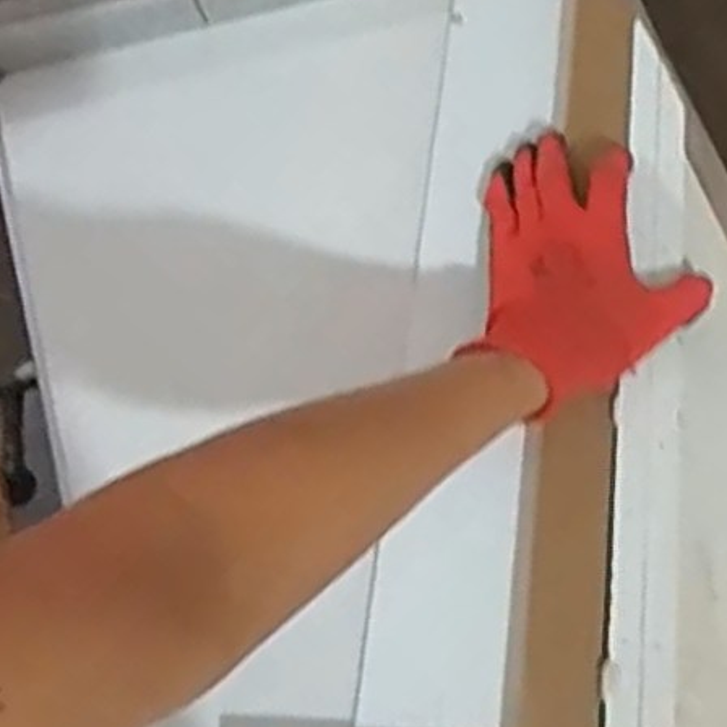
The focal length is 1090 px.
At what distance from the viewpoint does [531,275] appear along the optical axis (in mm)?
623

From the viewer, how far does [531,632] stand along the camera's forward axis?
1.963 feet

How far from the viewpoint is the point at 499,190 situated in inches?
26.72

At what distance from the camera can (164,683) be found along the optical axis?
393 millimetres

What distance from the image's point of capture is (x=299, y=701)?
0.605 meters

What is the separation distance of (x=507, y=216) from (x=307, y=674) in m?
0.287

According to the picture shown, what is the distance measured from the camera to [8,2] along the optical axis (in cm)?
72.6

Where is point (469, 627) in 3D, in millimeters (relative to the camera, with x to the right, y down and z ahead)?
(60, 143, 609)

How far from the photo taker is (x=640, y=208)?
0.655 m

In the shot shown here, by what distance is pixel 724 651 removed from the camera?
0.592 meters

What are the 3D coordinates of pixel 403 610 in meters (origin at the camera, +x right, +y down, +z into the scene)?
(0.023, 0.135, 0.617)

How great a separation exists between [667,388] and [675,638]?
5.36 inches

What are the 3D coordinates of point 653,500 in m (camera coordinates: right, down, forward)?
(0.162, 0.076, 0.605)

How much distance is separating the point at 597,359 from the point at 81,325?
31.8cm

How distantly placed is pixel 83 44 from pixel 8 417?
0.846ft

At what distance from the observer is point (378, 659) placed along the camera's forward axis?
24.01 inches

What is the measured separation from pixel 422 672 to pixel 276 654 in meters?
0.080

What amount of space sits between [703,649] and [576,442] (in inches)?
5.08
